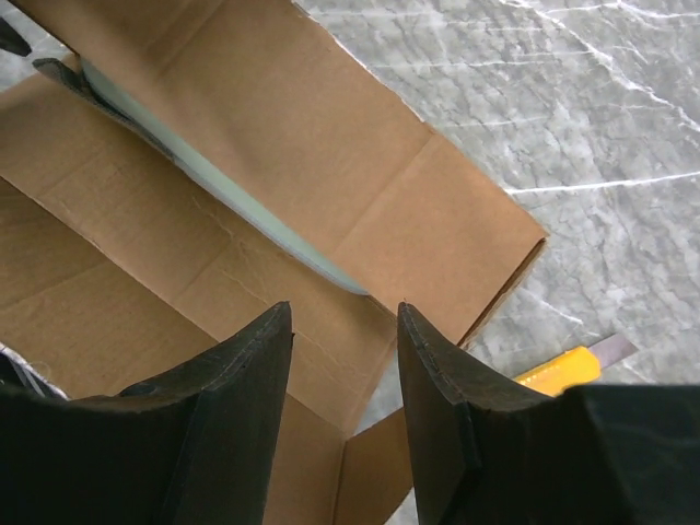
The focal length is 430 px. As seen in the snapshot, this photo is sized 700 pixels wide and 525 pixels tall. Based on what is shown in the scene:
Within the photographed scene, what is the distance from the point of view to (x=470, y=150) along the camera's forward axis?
9.83 inches

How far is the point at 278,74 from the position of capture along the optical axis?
0.541 feet

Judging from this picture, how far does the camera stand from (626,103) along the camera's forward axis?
0.856ft

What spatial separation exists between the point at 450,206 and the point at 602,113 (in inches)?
6.06

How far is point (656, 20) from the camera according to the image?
0.852 feet

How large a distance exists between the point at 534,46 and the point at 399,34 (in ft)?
0.266

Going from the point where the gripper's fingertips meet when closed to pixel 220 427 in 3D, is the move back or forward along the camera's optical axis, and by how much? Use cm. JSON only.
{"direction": "back", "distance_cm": 7.4}

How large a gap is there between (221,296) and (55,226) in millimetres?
76

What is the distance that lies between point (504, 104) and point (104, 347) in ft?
0.775

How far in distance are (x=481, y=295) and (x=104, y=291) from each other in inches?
6.08

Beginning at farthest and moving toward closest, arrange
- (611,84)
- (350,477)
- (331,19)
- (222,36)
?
(611,84) > (331,19) > (350,477) > (222,36)

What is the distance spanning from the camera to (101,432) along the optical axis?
46mm

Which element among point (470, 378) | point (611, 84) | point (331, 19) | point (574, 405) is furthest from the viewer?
point (611, 84)

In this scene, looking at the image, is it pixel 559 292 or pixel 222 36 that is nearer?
pixel 222 36

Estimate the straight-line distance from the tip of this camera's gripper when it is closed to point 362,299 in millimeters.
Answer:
91

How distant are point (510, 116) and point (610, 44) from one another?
7.8cm

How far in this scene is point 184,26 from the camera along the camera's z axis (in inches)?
6.27

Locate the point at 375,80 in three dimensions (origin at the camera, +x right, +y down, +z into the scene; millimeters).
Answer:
(7, -71, 170)

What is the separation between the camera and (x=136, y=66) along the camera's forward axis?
6.17 inches

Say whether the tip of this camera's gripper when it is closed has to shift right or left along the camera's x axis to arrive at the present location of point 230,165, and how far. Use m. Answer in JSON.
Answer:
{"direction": "left", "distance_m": 0.044}

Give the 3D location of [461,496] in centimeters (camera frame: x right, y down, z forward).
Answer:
(1.6, 3.6, 6.5)

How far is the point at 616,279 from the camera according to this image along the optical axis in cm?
26.7

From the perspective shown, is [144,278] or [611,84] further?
[611,84]

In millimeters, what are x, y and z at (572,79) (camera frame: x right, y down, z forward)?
(128, -108, 255)

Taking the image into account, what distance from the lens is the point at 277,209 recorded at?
0.544 ft

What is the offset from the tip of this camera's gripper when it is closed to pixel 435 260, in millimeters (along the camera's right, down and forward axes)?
(37, -18, 25)

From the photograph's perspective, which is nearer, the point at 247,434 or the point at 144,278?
the point at 247,434
